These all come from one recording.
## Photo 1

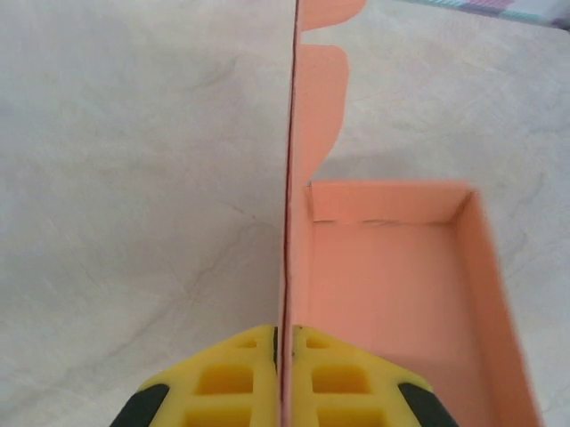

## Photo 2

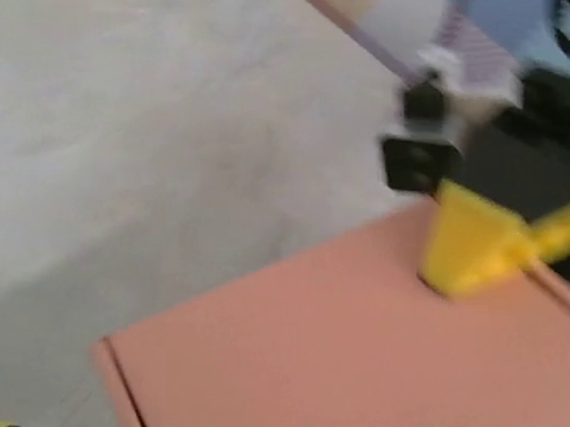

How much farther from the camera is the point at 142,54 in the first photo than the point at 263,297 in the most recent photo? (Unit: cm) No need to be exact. 5 centimetres
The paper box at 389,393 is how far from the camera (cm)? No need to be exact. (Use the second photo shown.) 19 centimetres
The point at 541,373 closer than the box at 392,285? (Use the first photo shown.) No
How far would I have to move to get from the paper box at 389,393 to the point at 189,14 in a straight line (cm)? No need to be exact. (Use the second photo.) 45 centimetres
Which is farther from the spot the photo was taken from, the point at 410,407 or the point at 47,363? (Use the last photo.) The point at 47,363
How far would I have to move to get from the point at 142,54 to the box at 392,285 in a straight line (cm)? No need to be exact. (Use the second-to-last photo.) 25 centimetres
